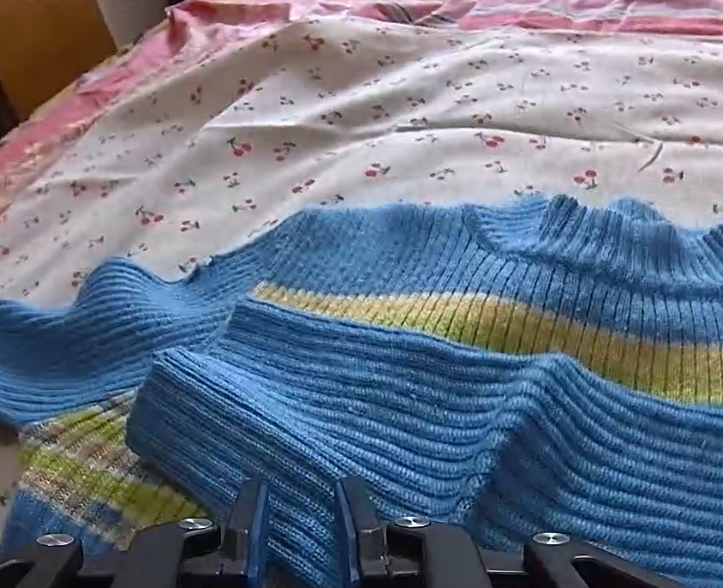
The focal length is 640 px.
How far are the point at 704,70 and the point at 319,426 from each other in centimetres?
37.1

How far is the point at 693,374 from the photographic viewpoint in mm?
186

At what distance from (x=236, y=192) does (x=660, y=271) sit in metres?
0.247

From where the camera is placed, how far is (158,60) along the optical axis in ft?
2.616

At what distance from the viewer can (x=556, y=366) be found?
18.1 centimetres

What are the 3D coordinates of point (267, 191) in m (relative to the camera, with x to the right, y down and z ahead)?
(-0.054, -0.060, 0.370)

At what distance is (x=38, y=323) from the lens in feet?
0.894

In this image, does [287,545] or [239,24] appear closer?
[287,545]

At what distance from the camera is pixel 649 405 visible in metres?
0.174

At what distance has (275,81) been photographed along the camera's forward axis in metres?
0.469

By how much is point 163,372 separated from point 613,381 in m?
0.146

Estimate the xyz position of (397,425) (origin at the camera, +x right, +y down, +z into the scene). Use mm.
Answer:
(11, 39, 186)

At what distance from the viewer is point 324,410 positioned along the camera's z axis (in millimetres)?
194

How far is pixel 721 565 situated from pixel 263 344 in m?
0.164

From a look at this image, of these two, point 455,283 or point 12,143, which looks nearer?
point 455,283

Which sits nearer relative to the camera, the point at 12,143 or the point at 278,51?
the point at 278,51

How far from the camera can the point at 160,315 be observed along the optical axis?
0.256 metres

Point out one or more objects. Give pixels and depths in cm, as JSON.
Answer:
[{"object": "cherry-print bed", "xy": [469, 93], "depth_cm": 41.0}]
